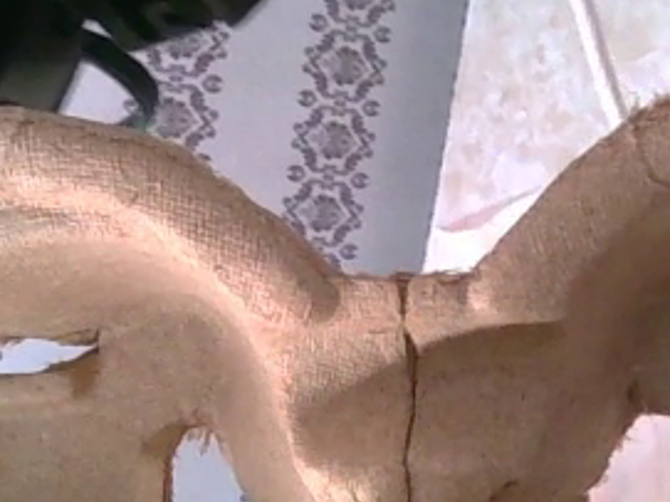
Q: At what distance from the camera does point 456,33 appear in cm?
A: 80.2 cm
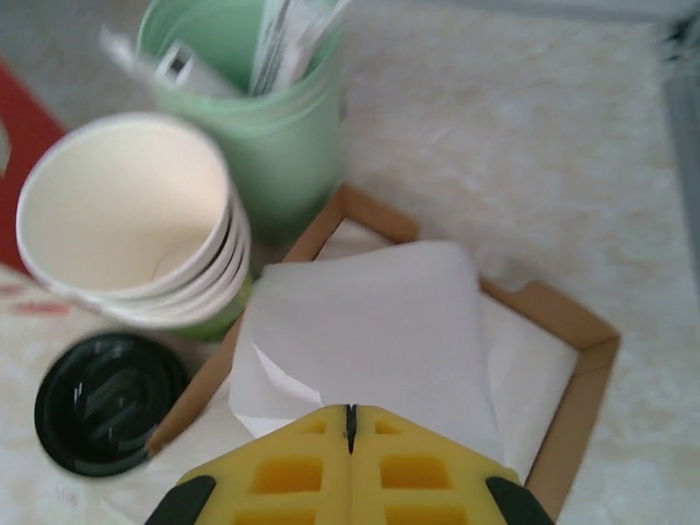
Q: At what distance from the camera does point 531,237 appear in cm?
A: 34.8 cm
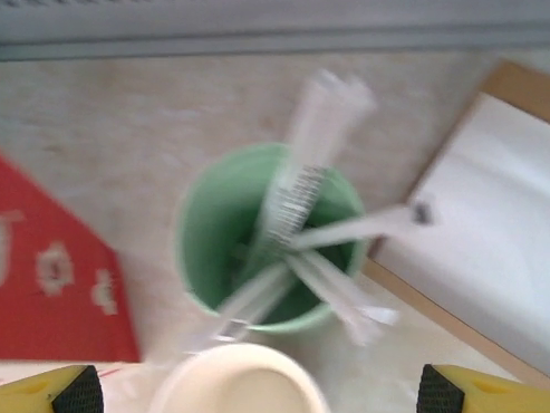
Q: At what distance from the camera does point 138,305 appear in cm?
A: 38.7 cm
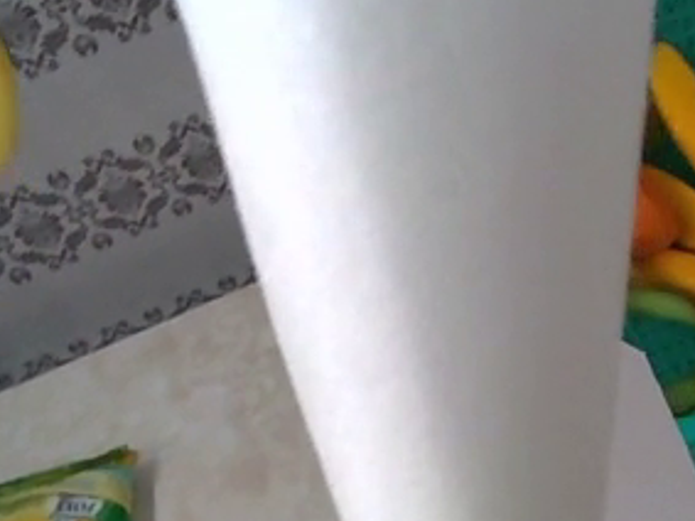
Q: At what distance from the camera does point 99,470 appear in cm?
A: 58.3 cm
